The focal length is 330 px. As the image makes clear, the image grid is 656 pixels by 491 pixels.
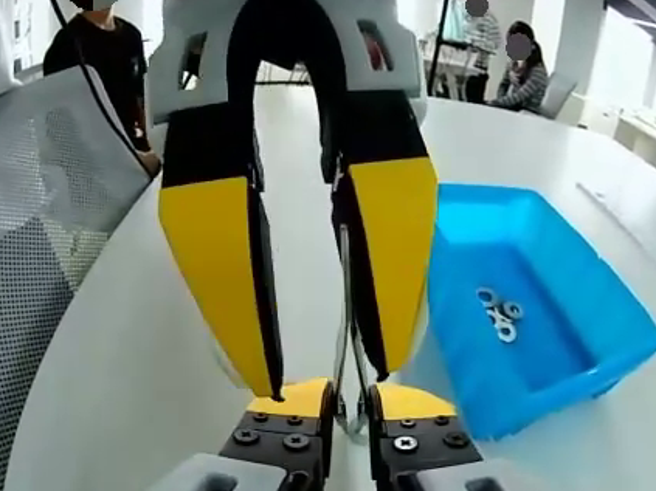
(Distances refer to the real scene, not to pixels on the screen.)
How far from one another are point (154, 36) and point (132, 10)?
0.548 metres

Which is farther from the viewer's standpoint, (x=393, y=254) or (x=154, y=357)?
(x=154, y=357)

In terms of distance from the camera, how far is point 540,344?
16.9 cm

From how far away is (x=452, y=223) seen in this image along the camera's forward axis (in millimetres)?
232

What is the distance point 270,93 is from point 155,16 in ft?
13.572

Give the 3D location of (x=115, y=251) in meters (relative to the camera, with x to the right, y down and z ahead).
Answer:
(-0.172, 0.006, 0.225)

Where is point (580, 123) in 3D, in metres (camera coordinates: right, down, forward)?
(2.733, -1.333, 2.603)

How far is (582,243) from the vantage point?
0.175 meters

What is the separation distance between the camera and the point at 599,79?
271.9 centimetres

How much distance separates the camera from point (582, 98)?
240.8cm

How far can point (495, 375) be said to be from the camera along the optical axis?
113 millimetres

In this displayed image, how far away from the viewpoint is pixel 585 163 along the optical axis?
1.557 ft

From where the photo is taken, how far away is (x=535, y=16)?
2.692 meters

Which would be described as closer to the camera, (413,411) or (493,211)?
(413,411)

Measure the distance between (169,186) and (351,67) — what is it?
0.181 feet

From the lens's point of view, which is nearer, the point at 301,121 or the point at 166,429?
the point at 166,429

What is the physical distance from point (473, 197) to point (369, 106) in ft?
0.580
